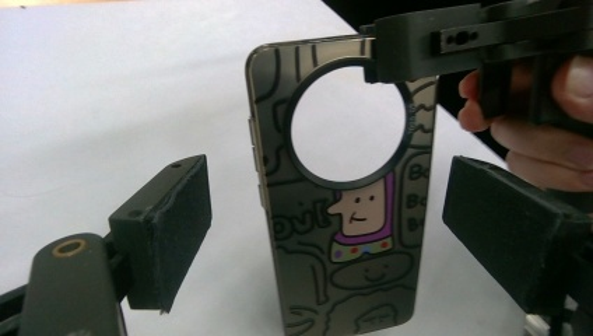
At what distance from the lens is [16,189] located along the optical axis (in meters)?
0.183

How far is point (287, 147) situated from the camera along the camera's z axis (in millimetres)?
126

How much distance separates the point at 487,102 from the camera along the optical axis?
0.154 m

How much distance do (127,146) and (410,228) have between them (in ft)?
0.669

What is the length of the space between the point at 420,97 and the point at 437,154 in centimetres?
27.4

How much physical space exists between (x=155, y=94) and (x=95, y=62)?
2.25 inches

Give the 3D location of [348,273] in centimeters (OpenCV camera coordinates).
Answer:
(2.7, 5.4, 15.6)

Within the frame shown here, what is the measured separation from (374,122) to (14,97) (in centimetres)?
32.8

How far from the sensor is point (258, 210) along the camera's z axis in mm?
238

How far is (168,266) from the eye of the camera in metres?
0.077

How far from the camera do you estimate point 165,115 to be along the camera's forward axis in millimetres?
256

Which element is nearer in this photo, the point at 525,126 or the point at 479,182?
the point at 479,182

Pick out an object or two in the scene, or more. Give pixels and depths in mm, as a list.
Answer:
- case (346, 196): 138 mm

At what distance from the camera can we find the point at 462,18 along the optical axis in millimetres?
110

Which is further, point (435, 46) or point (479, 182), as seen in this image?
point (435, 46)

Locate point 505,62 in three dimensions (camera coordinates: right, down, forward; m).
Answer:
(0.104, -0.052, 0.149)

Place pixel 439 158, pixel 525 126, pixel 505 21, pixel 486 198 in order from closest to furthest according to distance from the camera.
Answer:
pixel 486 198 < pixel 505 21 < pixel 525 126 < pixel 439 158

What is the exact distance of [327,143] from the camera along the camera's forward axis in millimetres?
313
